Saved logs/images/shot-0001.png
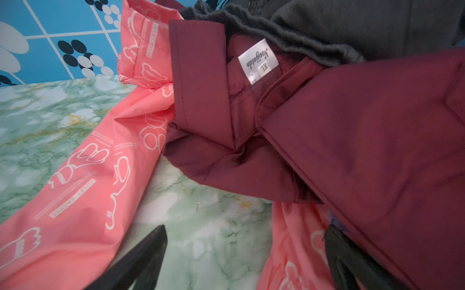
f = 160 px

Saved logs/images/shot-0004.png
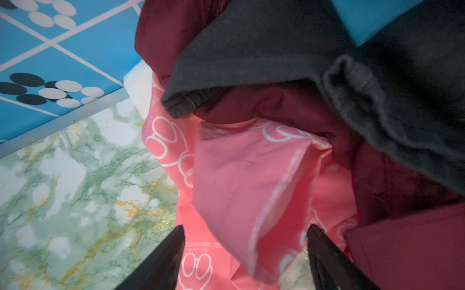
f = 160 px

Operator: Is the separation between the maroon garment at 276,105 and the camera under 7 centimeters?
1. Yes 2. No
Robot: 2
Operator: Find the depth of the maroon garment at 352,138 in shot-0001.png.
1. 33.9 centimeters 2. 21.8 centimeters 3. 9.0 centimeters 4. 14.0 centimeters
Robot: 3
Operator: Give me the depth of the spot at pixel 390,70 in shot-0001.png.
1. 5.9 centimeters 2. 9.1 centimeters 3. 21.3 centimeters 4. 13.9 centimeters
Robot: 2
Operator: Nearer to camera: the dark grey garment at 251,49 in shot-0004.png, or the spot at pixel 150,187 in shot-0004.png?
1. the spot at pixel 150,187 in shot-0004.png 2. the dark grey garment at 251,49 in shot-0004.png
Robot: 2
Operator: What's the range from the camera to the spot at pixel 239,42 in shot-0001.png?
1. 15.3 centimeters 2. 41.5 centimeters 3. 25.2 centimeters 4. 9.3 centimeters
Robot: 1
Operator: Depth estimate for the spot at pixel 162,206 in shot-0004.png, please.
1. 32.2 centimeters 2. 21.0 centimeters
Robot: 2
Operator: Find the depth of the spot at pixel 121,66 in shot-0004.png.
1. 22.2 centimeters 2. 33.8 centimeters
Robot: 1
